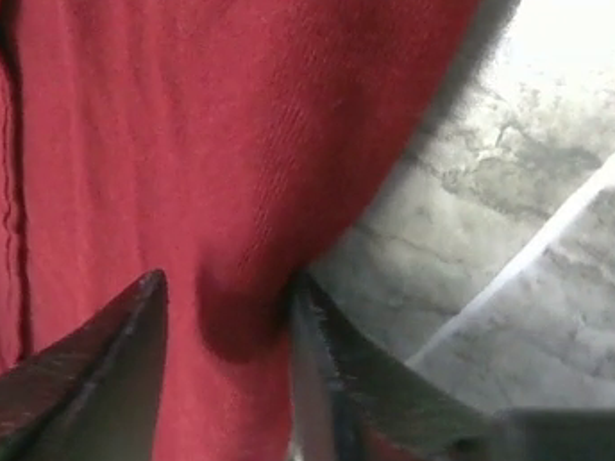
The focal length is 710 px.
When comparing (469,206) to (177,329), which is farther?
(177,329)

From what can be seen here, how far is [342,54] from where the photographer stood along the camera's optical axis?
0.317 feet

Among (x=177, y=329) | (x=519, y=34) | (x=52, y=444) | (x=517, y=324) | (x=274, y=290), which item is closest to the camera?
(x=52, y=444)

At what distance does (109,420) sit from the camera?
0.295 ft

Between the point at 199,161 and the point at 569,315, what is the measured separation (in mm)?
68

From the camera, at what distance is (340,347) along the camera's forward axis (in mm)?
102

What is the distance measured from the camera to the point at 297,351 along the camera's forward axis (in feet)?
0.406

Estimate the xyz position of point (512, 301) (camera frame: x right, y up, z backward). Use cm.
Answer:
(3.1, -1.1, -11.2)

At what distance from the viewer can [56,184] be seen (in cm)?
21.6

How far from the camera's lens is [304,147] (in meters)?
0.108

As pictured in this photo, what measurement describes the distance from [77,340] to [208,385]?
0.063 m

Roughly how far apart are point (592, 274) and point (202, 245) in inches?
2.81

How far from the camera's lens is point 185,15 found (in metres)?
0.121

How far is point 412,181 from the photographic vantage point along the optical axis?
0.381ft

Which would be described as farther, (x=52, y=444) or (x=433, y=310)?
(x=433, y=310)

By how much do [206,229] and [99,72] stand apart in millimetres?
56

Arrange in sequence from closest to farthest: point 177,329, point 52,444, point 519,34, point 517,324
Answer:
point 52,444
point 519,34
point 517,324
point 177,329

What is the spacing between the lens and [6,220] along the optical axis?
0.260 metres

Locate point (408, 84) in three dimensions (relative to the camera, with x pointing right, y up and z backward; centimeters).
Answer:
(1.4, 2.1, -9.9)

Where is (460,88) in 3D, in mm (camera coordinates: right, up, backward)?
(22, 20, -102)

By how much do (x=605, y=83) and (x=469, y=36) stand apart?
19 mm

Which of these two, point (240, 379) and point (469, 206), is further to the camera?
point (240, 379)

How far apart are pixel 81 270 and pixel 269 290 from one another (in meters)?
0.111
